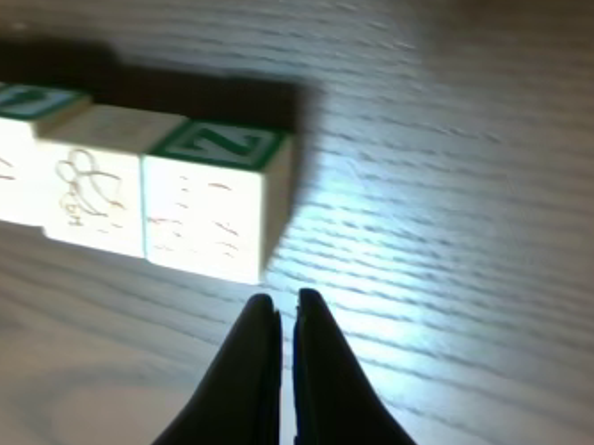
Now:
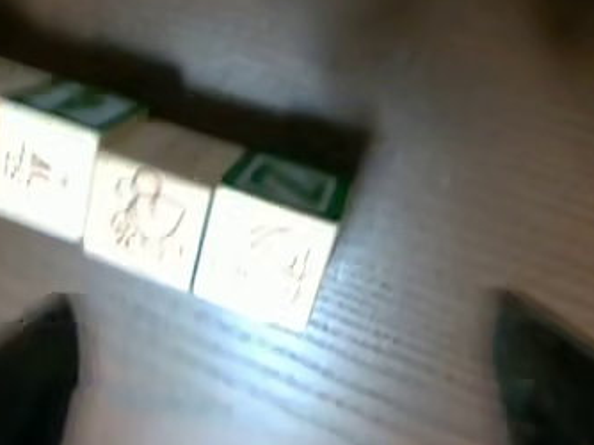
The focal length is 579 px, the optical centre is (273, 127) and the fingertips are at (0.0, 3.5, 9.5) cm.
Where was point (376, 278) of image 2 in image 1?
[335, 217]
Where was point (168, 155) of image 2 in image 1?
[102, 134]
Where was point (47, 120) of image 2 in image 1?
out of view
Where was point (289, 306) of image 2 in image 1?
[235, 258]
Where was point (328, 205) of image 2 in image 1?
[260, 155]
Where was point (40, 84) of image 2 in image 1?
out of view
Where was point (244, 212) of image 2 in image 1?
[173, 175]
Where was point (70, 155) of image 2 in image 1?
[12, 150]
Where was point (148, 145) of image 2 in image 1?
[84, 127]
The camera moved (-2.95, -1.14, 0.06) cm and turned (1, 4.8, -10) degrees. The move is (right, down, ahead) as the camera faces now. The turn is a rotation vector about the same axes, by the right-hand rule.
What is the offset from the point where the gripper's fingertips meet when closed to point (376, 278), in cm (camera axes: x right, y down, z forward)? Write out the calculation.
Match in image 1: (335, 217)
Lens distortion: small
With the camera's turn undone = (335, 217) rotated by (-1, -4.8, 10) degrees = (269, 232)
Parallax in x = 269 - 376 = -107 px
Pixels from centre = 269 - 273 = -4 px
Depth = (focal length * move right - pixels from centre * move ahead) / parallax = (579 * (-2.95) - (-4) * 0.06) / (-107) = (-1708.05 - (-0.24)) / (-107) = -1707.81 / (-107) = 16.0 cm
Right of the camera = (x - centre x) * depth / focal length = (376 - 273) * 16.0 / 579 = 2.8 cm
Down from the camera = (y - centre y) * depth / focal length = (278 - 127) * 16.0 / 579 = 4.2 cm
From the fingertips = (right, down, depth) - fingertips = (2.8, 4.2, 16.0) - (0.0, 3.5, 9.5) = (2.8, 0.7, 6.5) cm
Would closing now pinch that exact spot? no
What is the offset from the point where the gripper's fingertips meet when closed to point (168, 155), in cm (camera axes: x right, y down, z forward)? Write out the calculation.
Match in image 1: (102, 134)
Lens distortion: small
With the camera's turn undone = (102, 134) rotated by (-1, -4.8, 10) degrees = (49, 109)
Parallax in x = 49 - 168 = -119 px
Pixels from centre = 49 - 273 = -224 px
Depth = (focal length * move right - pixels from centre * move ahead) / parallax = (579 * (-2.95) - (-224) * 0.06) / (-119) = (-1708.05 - (-13.44)) / (-119) = -1694.61 / (-119) = 14.2 cm
Right of the camera = (x - centre x) * depth / focal length = (168 - 273) * 14.2 / 579 = -2.6 cm
Down from the camera = (y - centre y) * depth / focal length = (155 - 127) * 14.2 / 579 = 0.7 cm
From the fingertips = (right, down, depth) - fingertips = (-2.6, 0.7, 14.2) - (0.0, 3.5, 9.5) = (-2.6, -2.8, 4.7) cm
Would closing now pinch that exact spot? no
